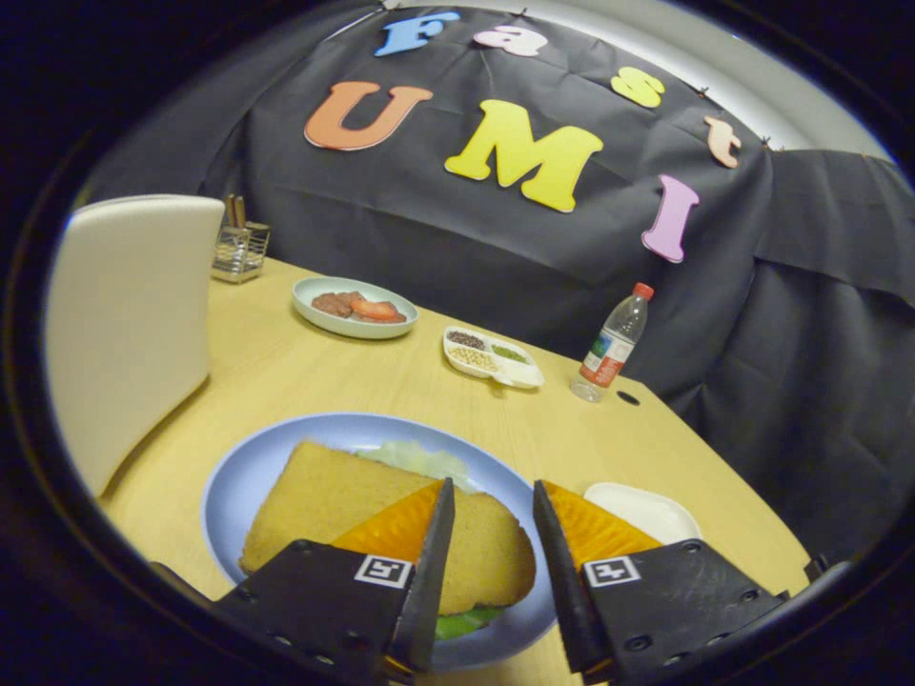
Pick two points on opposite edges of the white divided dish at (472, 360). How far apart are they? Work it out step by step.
Real size ≈ 16.7 cm
Edge pixels: (442, 344), (541, 372)
Size in the image = √((541 − 442)² + (372 − 344)²) = 103 px
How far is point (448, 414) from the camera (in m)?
0.319
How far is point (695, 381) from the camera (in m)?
0.928
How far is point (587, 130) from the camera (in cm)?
62.8
